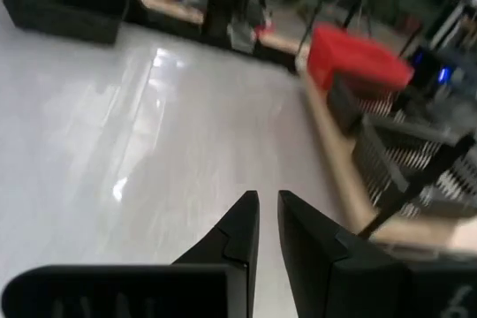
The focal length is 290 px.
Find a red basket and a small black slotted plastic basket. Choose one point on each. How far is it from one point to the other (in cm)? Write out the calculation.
Red basket: pixel (375, 71), depth: about 43.5 cm
Small black slotted plastic basket: pixel (401, 105), depth: about 46.8 cm
Difference in the image plane: about 7.2 cm
Depth difference = 46.8 - 43.5 = 3.3 cm
Distance = sqrt(difference in the image plane^2 + depth difference^2) = sqrt(7.2^2 + 3.3^2) = 7.9 cm
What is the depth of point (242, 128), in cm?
40.9
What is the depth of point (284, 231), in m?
0.10
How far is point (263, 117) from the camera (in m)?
0.45
